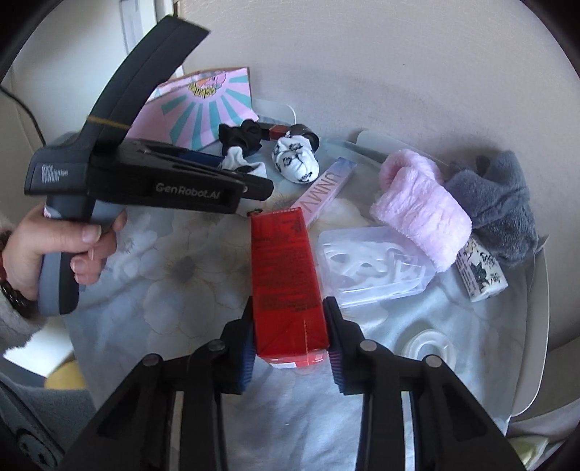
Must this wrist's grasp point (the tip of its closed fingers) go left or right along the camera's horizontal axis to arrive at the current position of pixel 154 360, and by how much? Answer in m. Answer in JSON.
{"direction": "left", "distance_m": 0.051}

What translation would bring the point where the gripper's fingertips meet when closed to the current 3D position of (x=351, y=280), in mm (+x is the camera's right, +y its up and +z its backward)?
(43, 9, -26)

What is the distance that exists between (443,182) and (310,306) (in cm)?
17.5

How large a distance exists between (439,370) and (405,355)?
8.8cm

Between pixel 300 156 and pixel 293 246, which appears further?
pixel 300 156

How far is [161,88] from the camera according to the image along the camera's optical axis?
0.282m

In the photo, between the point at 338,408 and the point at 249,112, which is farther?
the point at 249,112

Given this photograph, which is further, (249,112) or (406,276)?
(249,112)

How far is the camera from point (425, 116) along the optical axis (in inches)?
6.75

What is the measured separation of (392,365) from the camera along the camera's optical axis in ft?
0.201

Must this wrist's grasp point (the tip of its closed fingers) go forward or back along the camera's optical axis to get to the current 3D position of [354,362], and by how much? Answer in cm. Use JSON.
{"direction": "back", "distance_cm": 6.1}

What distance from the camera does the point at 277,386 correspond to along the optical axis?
122mm

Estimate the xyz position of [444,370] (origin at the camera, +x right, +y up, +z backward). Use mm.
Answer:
(53, -44, -54)

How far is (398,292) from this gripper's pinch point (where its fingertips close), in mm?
84

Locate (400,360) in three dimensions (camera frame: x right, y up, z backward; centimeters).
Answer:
(4.0, -4.3, -6.6)

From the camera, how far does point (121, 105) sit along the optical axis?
75mm

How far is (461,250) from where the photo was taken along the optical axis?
154mm

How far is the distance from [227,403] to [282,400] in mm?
36

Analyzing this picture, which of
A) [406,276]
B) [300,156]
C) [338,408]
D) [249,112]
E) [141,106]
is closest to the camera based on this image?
[141,106]

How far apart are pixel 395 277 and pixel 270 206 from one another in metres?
0.131

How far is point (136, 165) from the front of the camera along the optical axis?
82mm

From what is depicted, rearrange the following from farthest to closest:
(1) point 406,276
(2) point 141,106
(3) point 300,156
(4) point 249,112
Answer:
1. (4) point 249,112
2. (3) point 300,156
3. (1) point 406,276
4. (2) point 141,106

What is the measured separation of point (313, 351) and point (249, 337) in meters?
0.027

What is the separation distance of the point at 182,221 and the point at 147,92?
145mm

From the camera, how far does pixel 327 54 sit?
209 mm

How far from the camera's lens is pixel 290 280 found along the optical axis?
10.3 centimetres

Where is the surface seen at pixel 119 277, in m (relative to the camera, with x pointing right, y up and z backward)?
(-0.166, -0.034, -0.168)
